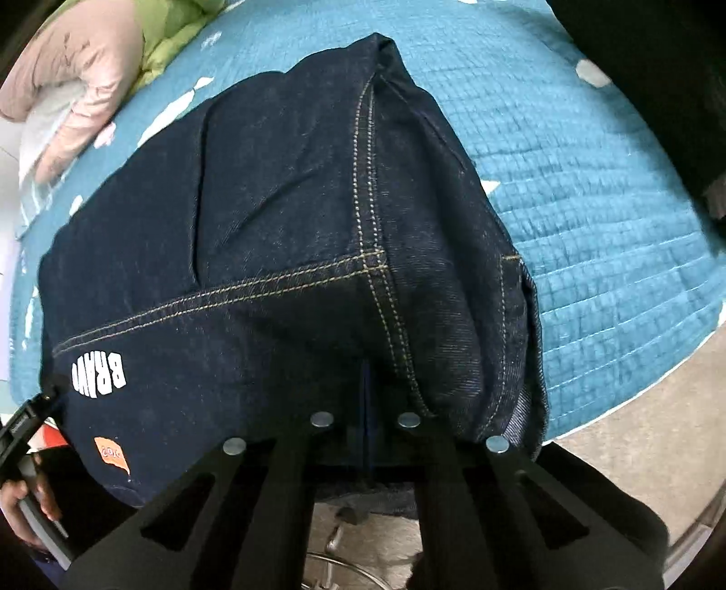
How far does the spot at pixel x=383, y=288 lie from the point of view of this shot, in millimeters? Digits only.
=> 109
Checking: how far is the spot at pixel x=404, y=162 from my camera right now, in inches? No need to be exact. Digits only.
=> 5
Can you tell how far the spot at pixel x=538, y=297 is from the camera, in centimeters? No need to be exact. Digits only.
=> 12
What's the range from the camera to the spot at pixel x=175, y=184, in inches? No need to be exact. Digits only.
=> 5
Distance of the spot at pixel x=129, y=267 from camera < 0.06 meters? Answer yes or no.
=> No
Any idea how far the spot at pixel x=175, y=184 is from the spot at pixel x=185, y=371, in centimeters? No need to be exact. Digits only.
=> 11
